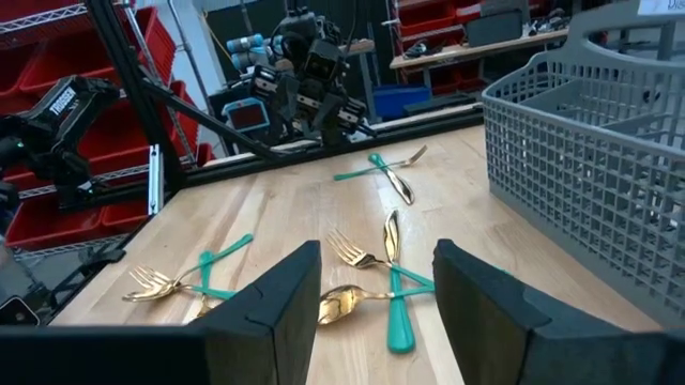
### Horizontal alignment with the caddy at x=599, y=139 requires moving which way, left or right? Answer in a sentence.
Aligning the TCP with the caddy at x=599, y=139 requires a shift to the right.

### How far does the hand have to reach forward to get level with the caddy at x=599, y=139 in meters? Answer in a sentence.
Ignoring sideways offset, the caddy at x=599, y=139 is ahead of the fingertips along the tool axis by 0.157 m.

